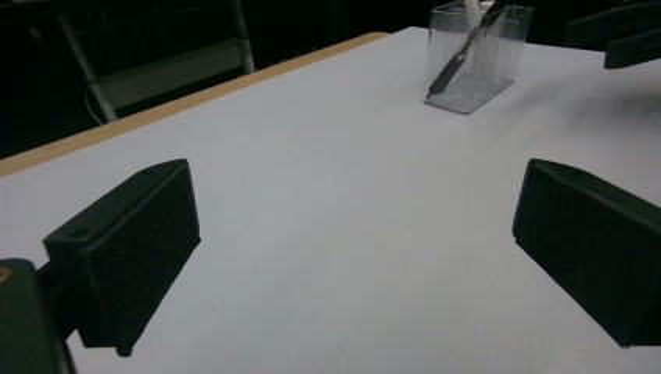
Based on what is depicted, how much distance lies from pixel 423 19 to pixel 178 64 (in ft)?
4.143

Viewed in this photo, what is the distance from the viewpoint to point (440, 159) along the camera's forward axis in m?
0.310

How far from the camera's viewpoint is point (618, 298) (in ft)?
0.211

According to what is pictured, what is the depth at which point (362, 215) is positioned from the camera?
0.847ft

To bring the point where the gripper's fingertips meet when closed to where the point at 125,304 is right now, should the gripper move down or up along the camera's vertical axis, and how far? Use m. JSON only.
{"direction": "down", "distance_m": 0.020}

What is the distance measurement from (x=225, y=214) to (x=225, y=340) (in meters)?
0.110

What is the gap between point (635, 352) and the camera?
163mm

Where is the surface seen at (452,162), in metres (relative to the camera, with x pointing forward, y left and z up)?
(0.303, -0.110, 0.022)

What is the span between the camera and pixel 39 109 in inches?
57.76

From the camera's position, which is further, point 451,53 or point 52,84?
point 52,84

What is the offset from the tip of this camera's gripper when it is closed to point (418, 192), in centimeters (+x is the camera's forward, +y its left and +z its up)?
(16.3, -6.1, -0.2)

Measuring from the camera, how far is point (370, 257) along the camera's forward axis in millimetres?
224

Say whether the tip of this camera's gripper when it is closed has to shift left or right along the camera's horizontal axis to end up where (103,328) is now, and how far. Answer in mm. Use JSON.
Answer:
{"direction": "left", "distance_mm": 50}

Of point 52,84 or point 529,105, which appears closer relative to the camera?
point 529,105

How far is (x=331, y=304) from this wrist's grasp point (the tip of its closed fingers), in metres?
0.109

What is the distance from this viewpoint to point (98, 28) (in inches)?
65.93

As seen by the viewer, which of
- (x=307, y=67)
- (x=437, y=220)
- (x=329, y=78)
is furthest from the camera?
(x=307, y=67)

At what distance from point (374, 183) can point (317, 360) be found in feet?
0.510

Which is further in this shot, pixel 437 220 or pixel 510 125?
pixel 510 125

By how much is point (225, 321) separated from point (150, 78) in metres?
1.815

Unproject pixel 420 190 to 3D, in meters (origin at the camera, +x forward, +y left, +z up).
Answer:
(0.275, -0.073, -0.003)

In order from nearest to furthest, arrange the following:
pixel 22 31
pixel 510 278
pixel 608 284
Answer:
1. pixel 608 284
2. pixel 510 278
3. pixel 22 31

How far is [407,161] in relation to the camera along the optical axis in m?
0.311

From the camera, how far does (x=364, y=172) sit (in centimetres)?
30.3

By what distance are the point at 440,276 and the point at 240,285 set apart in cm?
12.5

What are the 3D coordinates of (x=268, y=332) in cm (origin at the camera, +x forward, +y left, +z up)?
(18.6, 3.4, -8.0)

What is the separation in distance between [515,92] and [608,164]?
0.160 metres
